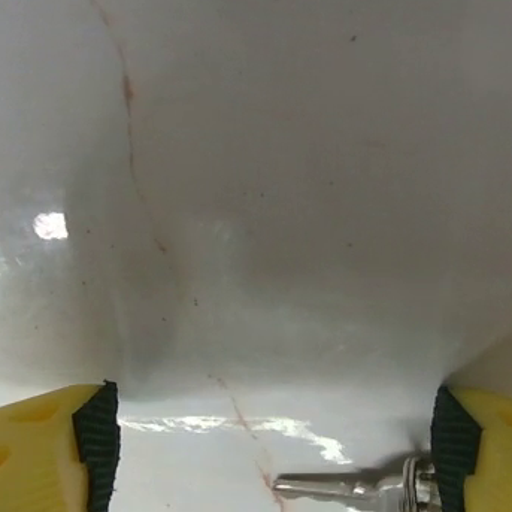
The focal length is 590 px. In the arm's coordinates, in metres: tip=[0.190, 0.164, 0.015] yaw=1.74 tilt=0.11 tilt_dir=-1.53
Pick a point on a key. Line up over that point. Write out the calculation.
Key: at (350, 487)
Where the gripper would land: (277, 408)
Offset right in the picture ~ 0.012 m
Offset up in the picture ~ -0.017 m
Picture right, in the arm's axes = (cos(yaw), sin(yaw)) = (cos(1.74), sin(1.74)) = (-0.168, 0.986)
Picture up, in the arm's axes = (-sin(yaw), cos(yaw)) = (-0.986, -0.168)
Move = offset right * picture right + offset up * picture up = 0.012 * (-0.168, 0.986) + (-0.017) * (-0.986, -0.168) = (0.015, 0.015) m
New position = tip + move = (0.190, 0.164) + (0.015, 0.015) = (0.205, 0.179) m
Length of the move = sqrt(0.015**2 + 0.015**2) = 0.021 m
Lined up before moving (within 0.02 m)? 0.021 >= 0.02, so no
